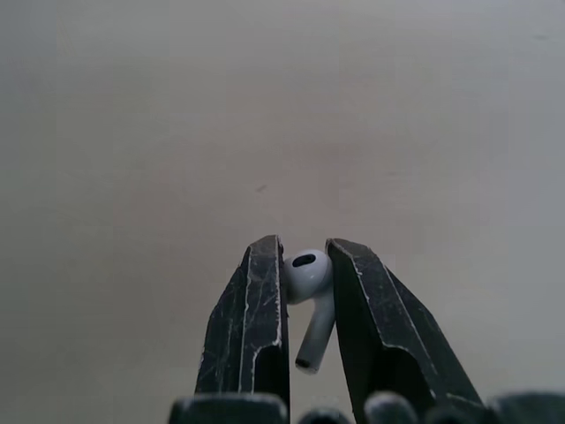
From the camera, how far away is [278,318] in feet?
0.205

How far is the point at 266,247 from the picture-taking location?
85mm

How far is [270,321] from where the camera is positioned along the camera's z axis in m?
0.062

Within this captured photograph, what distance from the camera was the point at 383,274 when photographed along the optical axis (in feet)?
0.243

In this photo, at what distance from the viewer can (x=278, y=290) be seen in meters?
0.069

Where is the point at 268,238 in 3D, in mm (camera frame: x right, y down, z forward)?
(-4, 7, 90)

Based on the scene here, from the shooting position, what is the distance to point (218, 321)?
0.209 ft

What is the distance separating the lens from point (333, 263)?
90mm

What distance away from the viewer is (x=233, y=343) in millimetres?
59

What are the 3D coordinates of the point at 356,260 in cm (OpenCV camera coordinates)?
(1.6, 1.1, 7.9)

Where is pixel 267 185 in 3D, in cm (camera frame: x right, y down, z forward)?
(-0.7, -1.1, 13.9)

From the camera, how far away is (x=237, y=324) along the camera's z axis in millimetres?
62

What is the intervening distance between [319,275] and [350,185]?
6.5 cm

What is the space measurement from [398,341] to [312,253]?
36 mm
